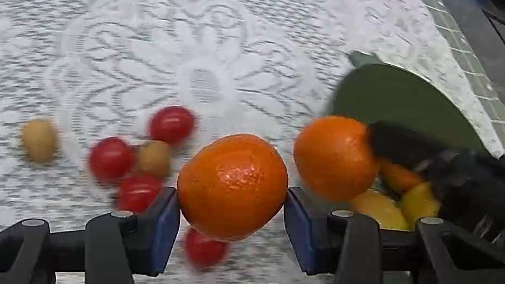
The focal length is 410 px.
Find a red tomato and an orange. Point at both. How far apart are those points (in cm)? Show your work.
Red tomato: pixel (171, 123), depth ≈ 28.0 cm
Orange: pixel (232, 185), depth ≈ 13.4 cm
Difference in the image plane ≈ 4.5 cm
Depth difference = 28.0 - 13.4 = 14.6 cm
Distance = √(difference in the image plane² + depth difference²) = √(4.5² + 14.6²) = 15.3 cm
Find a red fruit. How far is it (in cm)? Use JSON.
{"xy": [205, 252], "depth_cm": 23.7}
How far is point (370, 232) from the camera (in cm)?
9.2
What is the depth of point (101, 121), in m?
0.29
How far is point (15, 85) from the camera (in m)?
0.27
